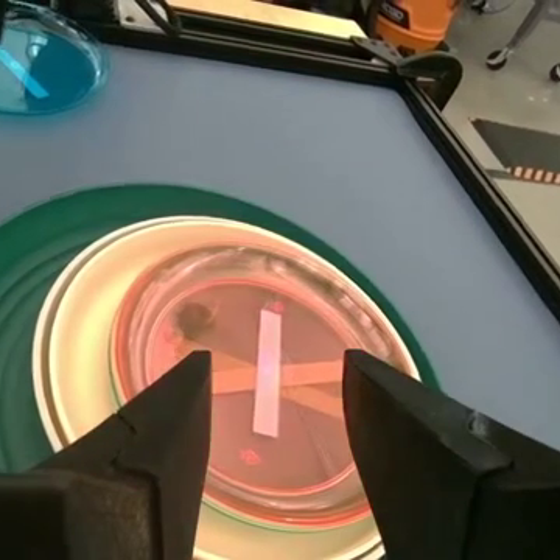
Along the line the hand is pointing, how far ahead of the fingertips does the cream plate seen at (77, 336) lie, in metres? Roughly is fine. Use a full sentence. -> Ignoring sideways offset, the cream plate seen at (77, 336) is ahead of the fingertips along the gripper's pointing direction by 0.10 metres.
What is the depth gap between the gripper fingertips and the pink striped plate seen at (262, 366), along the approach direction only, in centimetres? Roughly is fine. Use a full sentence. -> Depth-wise, along the approach, the pink striped plate seen at (262, 366) lies in front of the fingers by 13 centimetres.
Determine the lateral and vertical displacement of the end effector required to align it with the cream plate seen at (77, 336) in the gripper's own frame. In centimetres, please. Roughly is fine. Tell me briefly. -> Move the gripper 8 centimetres left and 4 centimetres down.
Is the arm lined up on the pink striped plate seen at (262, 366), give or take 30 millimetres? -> no
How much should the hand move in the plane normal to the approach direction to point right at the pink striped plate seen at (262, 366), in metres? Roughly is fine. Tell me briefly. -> Move the gripper 0.01 metres right and 0.07 metres down.
